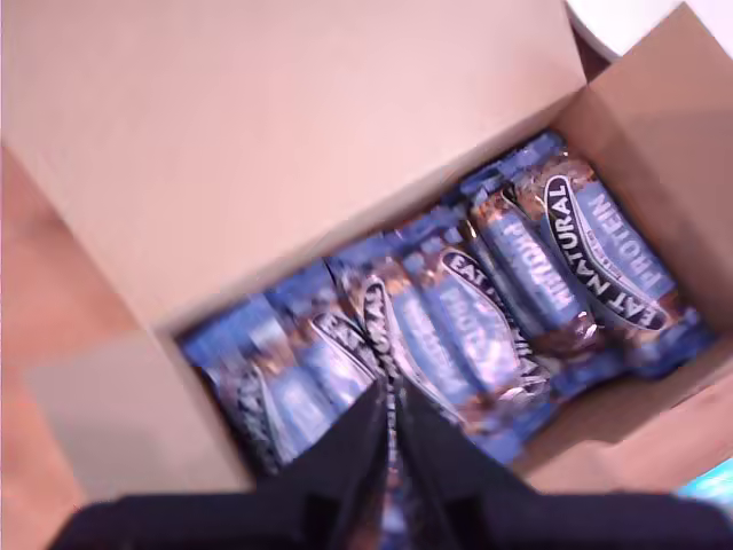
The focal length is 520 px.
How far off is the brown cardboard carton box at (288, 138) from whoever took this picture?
21 cm, roughly.
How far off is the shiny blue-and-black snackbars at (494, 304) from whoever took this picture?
29 cm, roughly.
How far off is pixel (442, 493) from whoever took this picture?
8 cm, roughly.
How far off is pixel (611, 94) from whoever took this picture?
24 cm, roughly.
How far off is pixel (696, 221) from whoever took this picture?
24 cm, roughly.
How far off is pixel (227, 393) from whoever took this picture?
24 cm, roughly.
